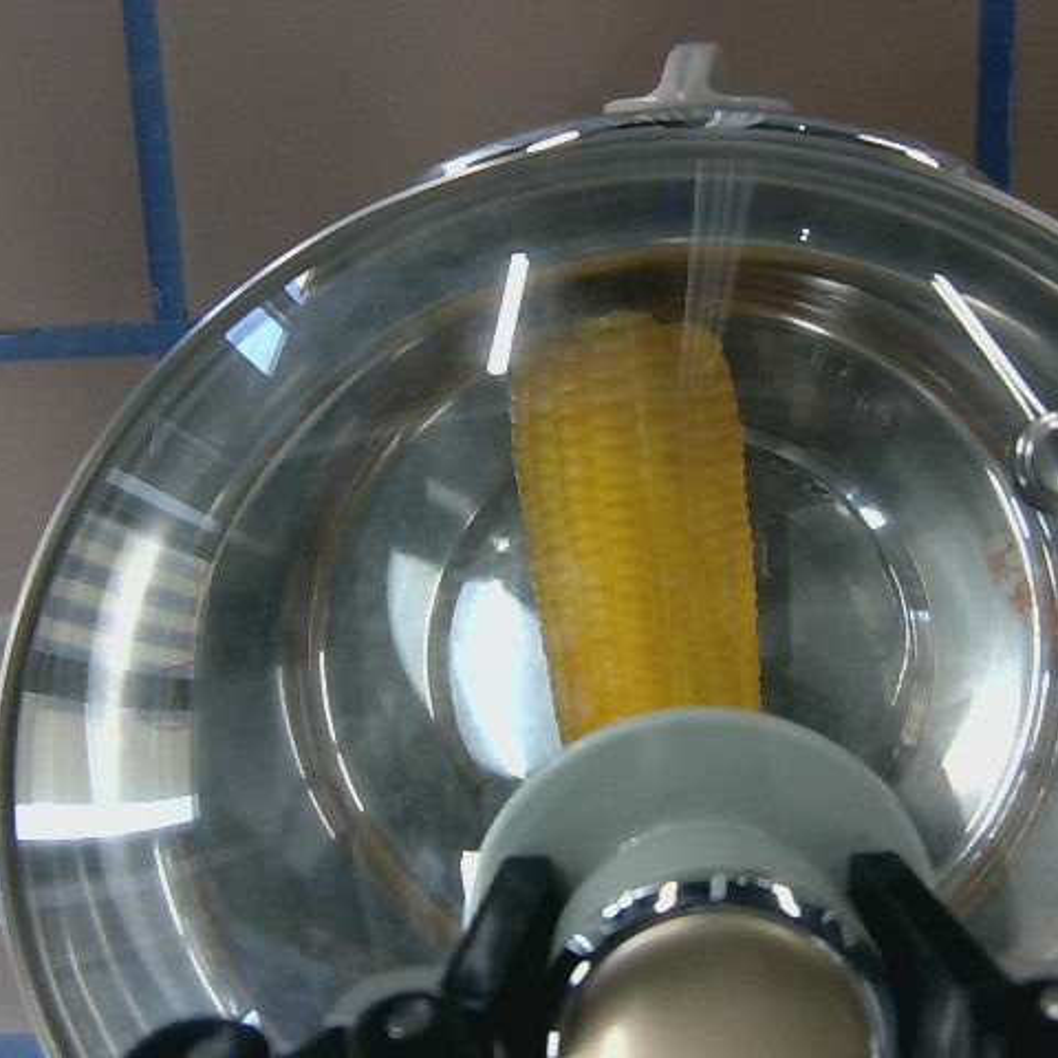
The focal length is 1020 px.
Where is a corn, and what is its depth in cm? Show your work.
Location: (629, 452)
Edge pixels: (531, 536), (746, 502)
Size in the image = sqrt((746 - 531)**2 + (536 - 502)**2) = 218 px
Actual size ~ 4.8 cm
Distance = focal length * actual size / size in the image = 1020 * 4.8 / 218 = 22.5 cm
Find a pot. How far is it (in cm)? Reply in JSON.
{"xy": [1037, 534], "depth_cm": 22.0}
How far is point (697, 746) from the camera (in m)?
0.148
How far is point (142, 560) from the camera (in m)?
0.178
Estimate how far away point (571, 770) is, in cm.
14.8
